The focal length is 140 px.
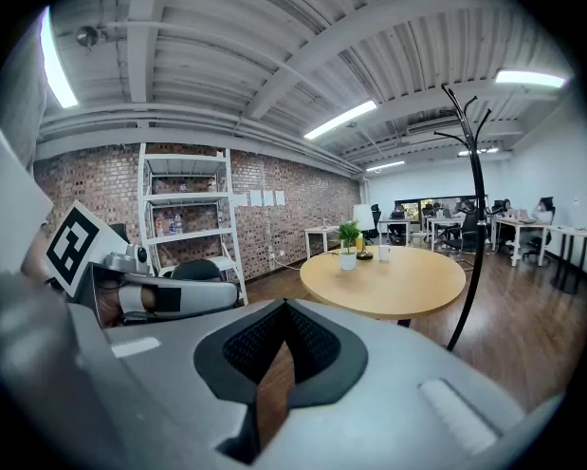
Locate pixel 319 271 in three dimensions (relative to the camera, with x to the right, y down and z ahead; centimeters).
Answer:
(15.6, 21.9, 86.3)

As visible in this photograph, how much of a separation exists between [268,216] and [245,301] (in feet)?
5.259

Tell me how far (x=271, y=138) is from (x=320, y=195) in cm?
201.8

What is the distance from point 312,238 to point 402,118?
11.454ft

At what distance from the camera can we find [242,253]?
7.828ft

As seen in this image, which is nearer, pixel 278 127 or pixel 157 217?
pixel 157 217

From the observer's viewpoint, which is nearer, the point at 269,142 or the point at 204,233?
the point at 204,233

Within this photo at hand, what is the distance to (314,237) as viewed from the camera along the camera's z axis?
142.87 inches

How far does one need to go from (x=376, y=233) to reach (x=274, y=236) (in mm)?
2518

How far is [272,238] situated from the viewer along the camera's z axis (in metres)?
2.811

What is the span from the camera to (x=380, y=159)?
4.645 meters

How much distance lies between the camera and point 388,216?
5137mm

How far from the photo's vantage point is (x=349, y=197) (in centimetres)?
507.3

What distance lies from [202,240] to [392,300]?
2.272 meters

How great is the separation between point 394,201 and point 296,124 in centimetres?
456.3

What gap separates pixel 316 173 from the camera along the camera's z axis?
372.1cm

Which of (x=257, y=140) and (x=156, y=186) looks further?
(x=257, y=140)

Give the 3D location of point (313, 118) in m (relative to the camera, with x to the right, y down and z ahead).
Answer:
(0.418, -2.306, 2.383)

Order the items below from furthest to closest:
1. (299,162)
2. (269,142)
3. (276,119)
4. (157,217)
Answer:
(299,162), (269,142), (276,119), (157,217)

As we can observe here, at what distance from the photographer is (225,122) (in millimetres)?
1710

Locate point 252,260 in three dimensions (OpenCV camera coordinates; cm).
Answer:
(-73.2, 46.4, 252.3)

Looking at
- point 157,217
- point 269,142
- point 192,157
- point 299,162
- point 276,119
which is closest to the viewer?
point 192,157

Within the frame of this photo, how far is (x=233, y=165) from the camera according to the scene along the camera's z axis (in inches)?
87.37
